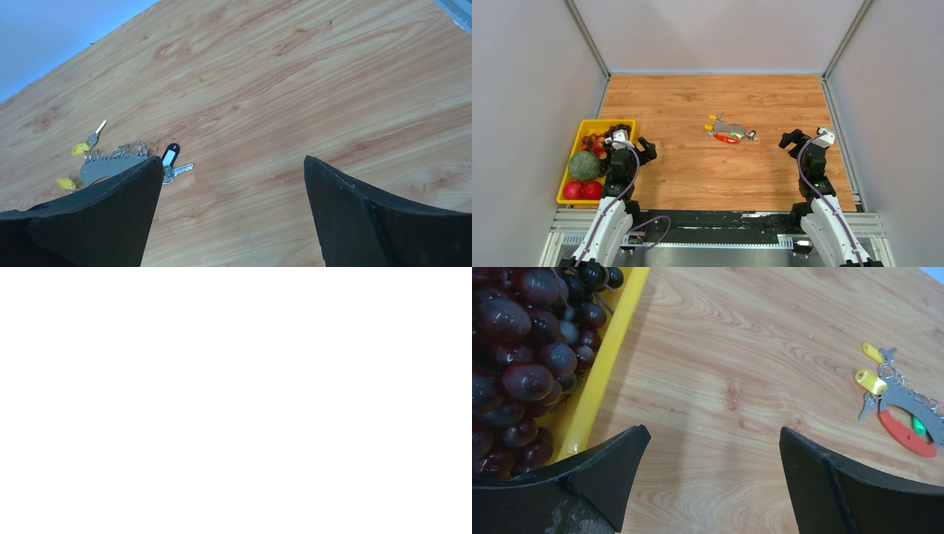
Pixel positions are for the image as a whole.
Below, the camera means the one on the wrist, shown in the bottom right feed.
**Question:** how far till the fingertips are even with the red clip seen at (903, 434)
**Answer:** 103 mm

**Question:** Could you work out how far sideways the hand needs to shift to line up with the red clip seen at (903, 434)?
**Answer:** 281 mm to the right

